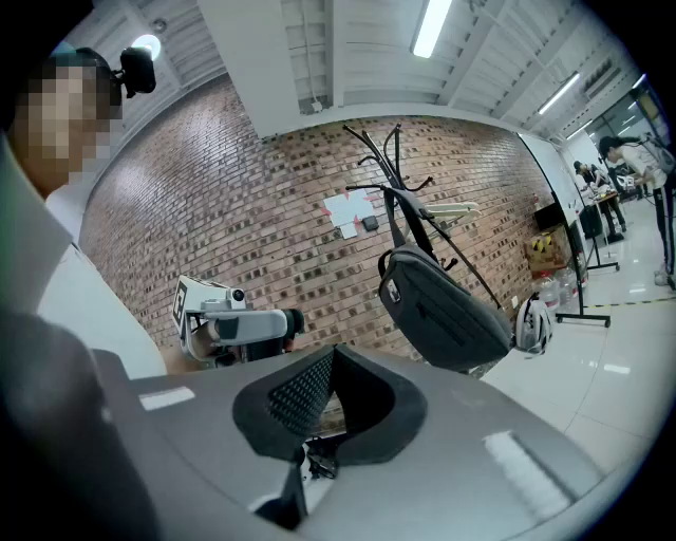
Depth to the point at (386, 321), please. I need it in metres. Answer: 0.950
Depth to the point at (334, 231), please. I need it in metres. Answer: 1.005
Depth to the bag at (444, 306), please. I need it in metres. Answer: 0.354
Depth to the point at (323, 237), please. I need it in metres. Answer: 0.998
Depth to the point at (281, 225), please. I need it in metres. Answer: 0.999
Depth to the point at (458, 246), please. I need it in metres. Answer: 1.018
